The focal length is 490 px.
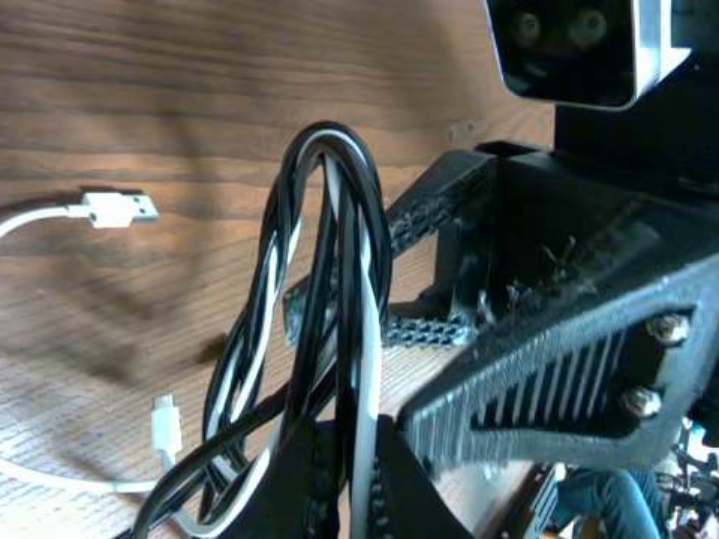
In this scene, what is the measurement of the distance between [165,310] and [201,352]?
0.029m

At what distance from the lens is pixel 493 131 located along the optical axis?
0.491 metres

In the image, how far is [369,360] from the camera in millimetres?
90

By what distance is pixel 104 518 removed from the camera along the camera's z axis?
0.638ft

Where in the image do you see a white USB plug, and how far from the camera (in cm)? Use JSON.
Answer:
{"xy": [110, 208], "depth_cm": 19.1}

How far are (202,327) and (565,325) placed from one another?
0.178m

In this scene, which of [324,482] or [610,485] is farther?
[610,485]

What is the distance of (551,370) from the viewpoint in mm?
99

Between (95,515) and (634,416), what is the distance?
19.8 cm

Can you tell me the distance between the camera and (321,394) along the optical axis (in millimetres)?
102

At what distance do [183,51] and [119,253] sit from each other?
0.095 meters

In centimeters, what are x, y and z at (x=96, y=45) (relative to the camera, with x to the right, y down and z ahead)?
(-10.3, -8.7, 18.5)

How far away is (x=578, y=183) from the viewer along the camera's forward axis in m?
0.127

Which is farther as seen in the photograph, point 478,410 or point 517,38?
point 517,38

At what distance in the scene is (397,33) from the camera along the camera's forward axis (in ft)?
1.148

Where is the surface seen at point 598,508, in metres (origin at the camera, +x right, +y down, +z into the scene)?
(0.820, 0.822, 1.681)

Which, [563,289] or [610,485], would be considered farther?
[610,485]

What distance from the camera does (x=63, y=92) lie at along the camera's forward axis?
17.6 centimetres
